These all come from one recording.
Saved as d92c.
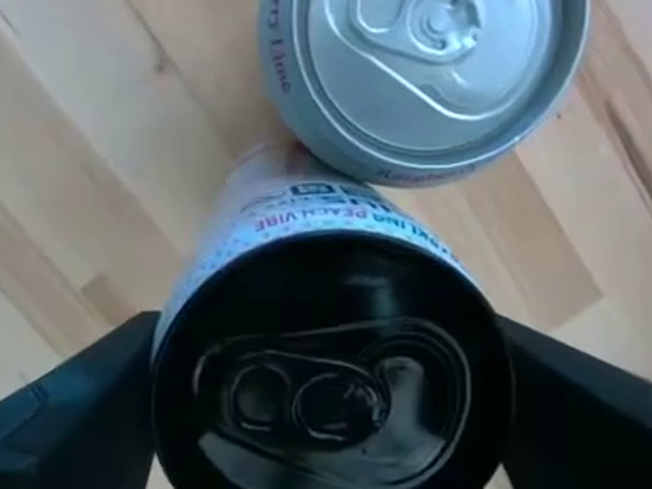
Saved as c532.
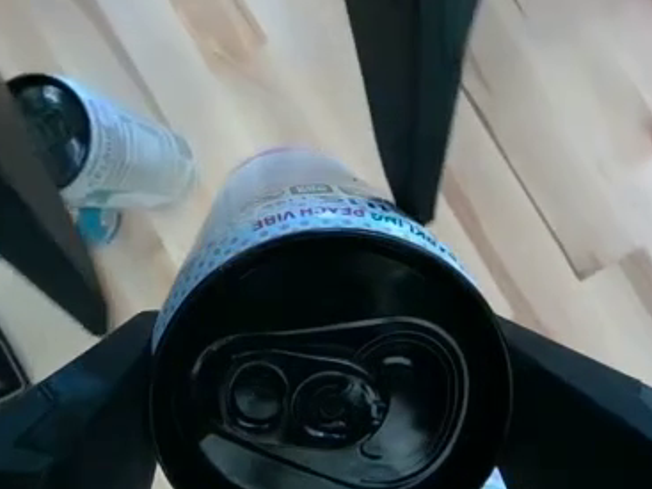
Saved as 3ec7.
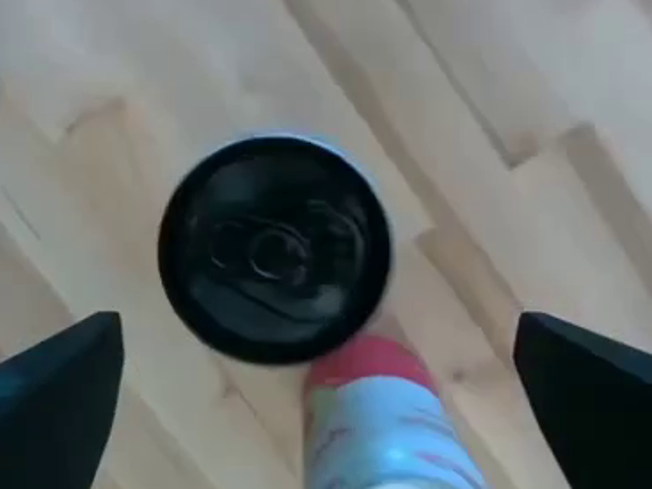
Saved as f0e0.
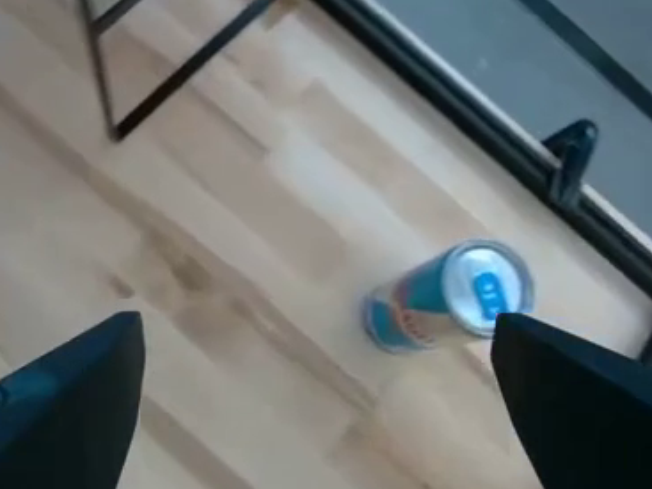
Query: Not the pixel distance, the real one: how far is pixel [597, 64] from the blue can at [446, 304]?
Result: About 161.6 centimetres
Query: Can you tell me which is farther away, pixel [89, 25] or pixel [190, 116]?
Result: Pixel [190, 116]
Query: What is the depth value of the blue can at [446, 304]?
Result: About 30.9 centimetres
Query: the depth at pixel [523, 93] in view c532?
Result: About 37.4 centimetres
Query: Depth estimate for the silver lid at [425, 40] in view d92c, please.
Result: About 10.6 centimetres
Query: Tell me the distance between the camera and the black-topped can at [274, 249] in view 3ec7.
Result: About 13.5 centimetres
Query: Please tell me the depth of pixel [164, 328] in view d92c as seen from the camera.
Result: About 8.5 centimetres
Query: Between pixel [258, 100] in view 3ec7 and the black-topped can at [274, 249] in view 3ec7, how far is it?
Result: About 16.2 centimetres
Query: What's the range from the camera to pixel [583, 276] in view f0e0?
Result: About 48.6 centimetres
